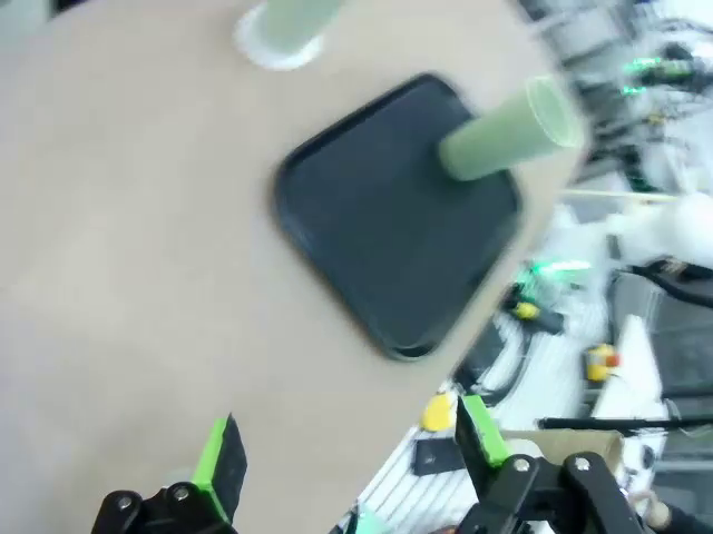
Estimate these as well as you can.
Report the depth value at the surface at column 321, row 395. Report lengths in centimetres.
Around 37 cm.

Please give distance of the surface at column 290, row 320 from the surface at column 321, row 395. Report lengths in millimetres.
~78 mm

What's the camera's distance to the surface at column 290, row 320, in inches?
I'd estimate 14 in.

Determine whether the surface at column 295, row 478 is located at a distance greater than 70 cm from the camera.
No

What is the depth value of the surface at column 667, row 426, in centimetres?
It's roughly 46 cm from the lens.

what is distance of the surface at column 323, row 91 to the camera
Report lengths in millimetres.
The surface at column 323, row 91 sits about 416 mm away.

